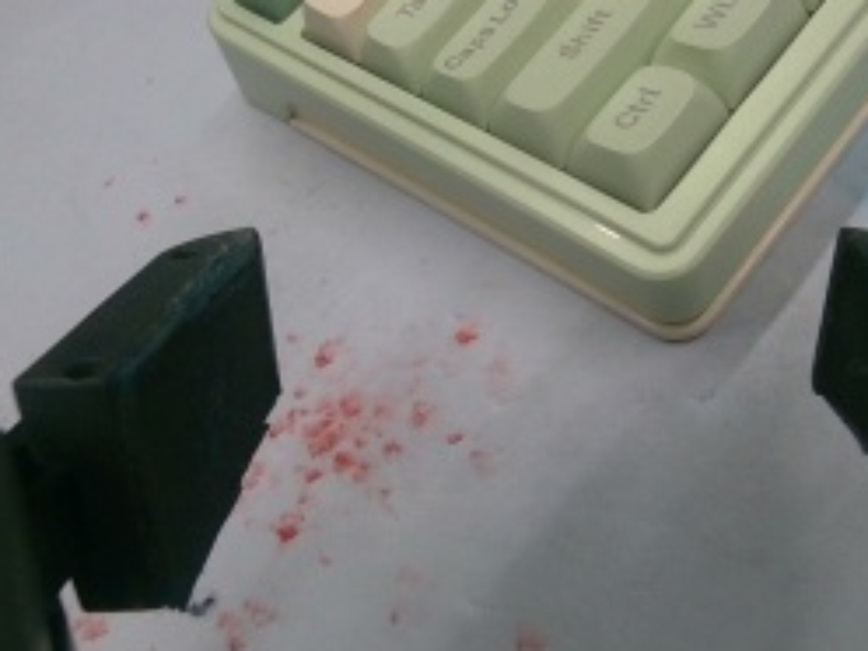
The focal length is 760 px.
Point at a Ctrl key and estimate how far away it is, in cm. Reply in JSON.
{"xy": [649, 134], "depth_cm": 12.0}
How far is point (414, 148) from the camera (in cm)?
14.7
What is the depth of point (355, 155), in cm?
18.0
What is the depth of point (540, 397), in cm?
13.8
